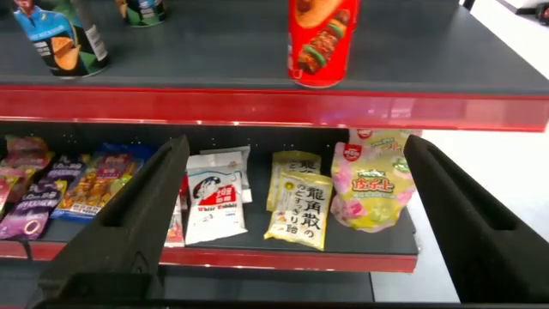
Hey, how wide's the yellow packet?
[A] 0.116 meters
[B] 0.510 meters
[C] 0.243 meters
[D] 1.070 meters
[A] 0.116 meters
What's the camera depth reading for the pale green bag?
[A] 0.276 meters
[B] 0.558 meters
[C] 1.129 meters
[B] 0.558 meters
What is the distance between the camera and the green-black can?
[A] 0.575 meters
[B] 0.407 meters
[C] 0.204 meters
[D] 0.288 meters
[D] 0.288 meters
